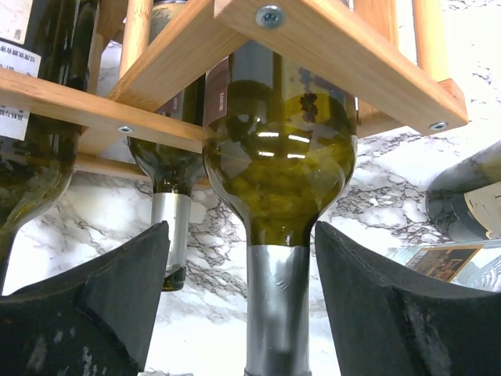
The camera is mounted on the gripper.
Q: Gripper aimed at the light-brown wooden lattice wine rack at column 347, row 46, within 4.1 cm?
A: no
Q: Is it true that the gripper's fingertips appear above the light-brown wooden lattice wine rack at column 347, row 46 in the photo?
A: No.
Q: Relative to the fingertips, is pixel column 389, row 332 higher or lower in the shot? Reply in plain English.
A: Pixel column 389, row 332 is lower in the shot.
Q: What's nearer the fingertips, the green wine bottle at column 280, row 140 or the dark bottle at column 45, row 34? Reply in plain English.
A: Pretty sure it's the green wine bottle.
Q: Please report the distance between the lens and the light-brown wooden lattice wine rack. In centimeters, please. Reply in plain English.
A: Roughly 9.5 cm from the viewpoint.
